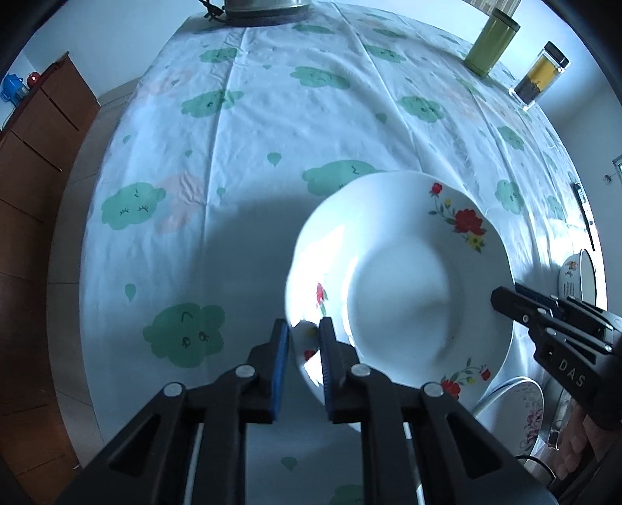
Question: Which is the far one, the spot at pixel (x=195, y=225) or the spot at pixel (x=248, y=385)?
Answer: The spot at pixel (x=195, y=225).

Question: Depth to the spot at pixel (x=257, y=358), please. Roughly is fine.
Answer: Approx. 88 mm.

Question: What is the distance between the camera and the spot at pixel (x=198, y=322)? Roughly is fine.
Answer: Approx. 147 mm.

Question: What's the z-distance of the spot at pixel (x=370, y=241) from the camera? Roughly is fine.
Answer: Approx. 154 mm.

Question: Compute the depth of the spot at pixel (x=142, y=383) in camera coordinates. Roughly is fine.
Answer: Approx. 133 mm.

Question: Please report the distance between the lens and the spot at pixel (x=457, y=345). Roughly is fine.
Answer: Approx. 144 mm.

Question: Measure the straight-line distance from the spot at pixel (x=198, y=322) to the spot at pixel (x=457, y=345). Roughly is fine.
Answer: Approx. 188 mm.

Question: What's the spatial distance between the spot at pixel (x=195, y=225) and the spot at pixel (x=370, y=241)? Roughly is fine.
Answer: Approx. 124 mm.

